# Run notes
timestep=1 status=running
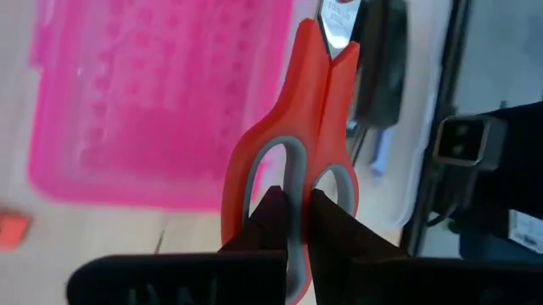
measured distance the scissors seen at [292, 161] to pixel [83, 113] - 17.0 cm
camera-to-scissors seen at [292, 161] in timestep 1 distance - 9.2 cm
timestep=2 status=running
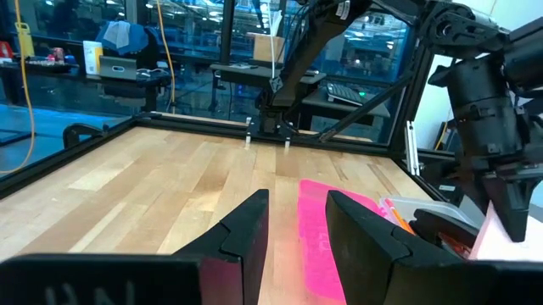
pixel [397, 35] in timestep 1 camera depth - 21.1 cm
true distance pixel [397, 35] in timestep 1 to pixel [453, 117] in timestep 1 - 10.8 cm
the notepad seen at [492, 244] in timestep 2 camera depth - 29.3 cm
